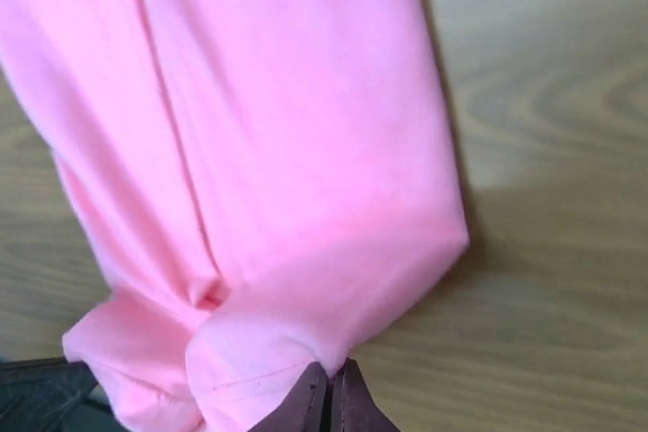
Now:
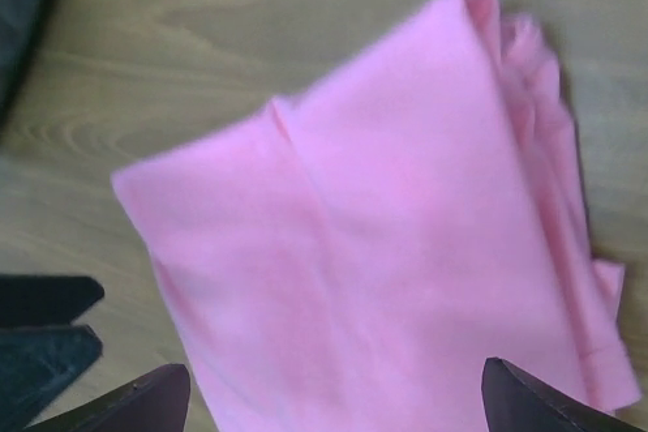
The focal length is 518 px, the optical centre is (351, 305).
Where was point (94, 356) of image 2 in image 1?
moved
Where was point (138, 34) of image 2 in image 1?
out of view
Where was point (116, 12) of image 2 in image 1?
out of view
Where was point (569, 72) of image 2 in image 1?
out of view
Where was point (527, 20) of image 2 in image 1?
out of view
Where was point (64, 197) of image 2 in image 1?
out of view
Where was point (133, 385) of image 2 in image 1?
on the gripper
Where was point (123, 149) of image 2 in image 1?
out of view
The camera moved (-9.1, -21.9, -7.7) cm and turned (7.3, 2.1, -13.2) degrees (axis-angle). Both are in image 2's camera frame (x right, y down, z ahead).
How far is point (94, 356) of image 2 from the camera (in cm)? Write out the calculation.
Same point in image 1: it moved, so can't triangulate
Estimated depth ≈ 19.0 cm
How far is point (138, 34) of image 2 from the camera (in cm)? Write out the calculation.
Same point in image 1: out of view, so can't triangulate
Estimated depth ≈ 33.4 cm
